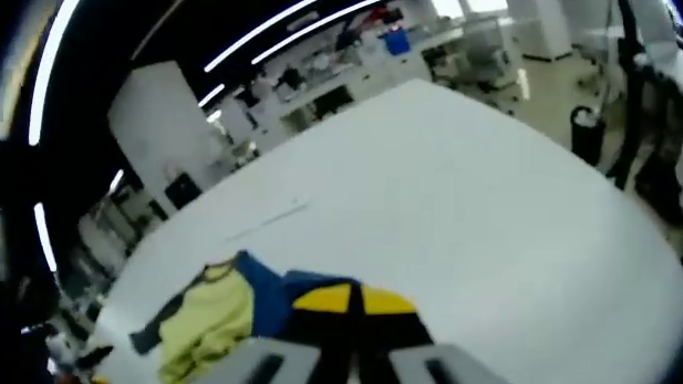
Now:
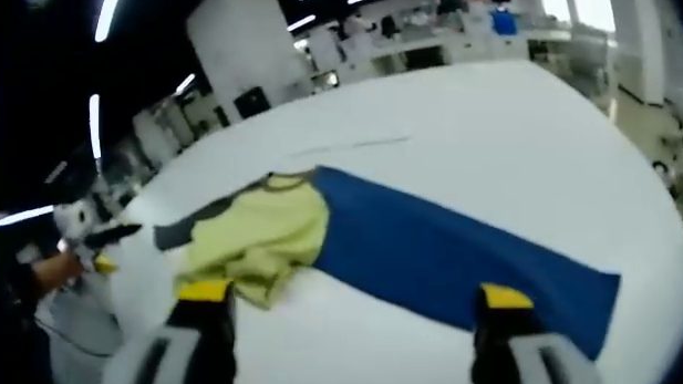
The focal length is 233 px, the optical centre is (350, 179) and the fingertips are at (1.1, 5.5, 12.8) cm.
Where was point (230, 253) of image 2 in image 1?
[192, 342]
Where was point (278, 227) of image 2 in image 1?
[220, 312]
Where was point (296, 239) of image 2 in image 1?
[234, 319]
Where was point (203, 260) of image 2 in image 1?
[174, 353]
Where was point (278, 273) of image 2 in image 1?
[227, 348]
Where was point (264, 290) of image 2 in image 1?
[222, 362]
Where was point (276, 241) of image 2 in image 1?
[221, 324]
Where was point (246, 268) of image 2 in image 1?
[204, 350]
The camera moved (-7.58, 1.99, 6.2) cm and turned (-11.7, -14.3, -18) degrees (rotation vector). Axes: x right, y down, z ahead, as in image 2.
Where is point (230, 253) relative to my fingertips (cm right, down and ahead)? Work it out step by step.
In image 1: (192, 342)
Lens distortion: too large to triangulate
Depth by eye ≈ 24.8 cm
Right of the camera ≈ -14.7 cm
Down from the camera ≈ 9.1 cm
Offset = (right, down, depth) − fingertips = (-14.7, 9.1, 24.8) − (1.1, 5.5, 12.8) = (-15.8, 3.6, 12.0) cm
Between the fingers? no
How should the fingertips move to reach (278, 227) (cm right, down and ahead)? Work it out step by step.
In image 1: (220, 312)
Lens distortion: too large to triangulate
Depth by eye ≈ 31.9 cm
Right of the camera ≈ -10.4 cm
Down from the camera ≈ 6.9 cm
Offset = (right, down, depth) − fingertips = (-10.4, 6.9, 31.9) − (1.1, 5.5, 12.8) = (-11.5, 1.4, 19.1) cm
Between the fingers? no
